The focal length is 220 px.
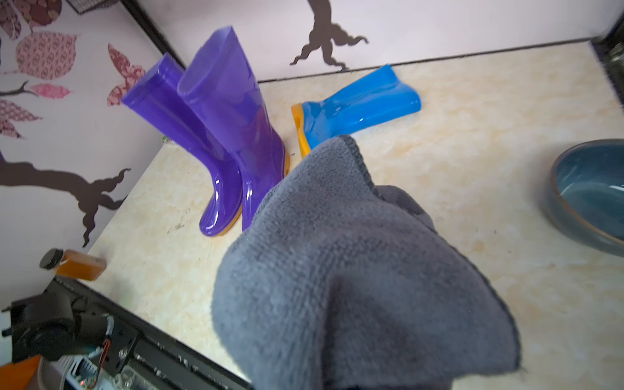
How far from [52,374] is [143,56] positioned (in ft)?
2.77

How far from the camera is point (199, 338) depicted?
394 mm

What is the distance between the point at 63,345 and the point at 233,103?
470 mm

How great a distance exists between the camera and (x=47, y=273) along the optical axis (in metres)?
0.60

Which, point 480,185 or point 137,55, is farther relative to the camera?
point 137,55

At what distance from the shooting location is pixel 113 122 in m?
0.70

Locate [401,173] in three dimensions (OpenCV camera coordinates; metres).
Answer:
(0.190, -0.028, 0.427)

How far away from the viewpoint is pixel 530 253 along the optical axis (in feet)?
0.98

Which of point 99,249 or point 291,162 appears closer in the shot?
point 291,162

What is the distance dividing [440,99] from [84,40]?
970mm

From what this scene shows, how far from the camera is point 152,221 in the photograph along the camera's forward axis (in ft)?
1.98

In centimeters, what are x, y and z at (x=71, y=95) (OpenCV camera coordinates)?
(-65.5, -24.3, 60.9)

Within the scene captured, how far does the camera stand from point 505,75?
1.537 feet

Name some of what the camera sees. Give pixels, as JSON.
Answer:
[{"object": "grey-blue bowl", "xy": [593, 195]}, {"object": "grey-blue cloth", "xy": [354, 269]}]

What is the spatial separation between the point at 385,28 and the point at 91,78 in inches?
33.43

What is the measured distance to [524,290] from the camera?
283 mm

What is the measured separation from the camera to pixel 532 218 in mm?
319

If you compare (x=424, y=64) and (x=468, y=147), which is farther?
(x=424, y=64)
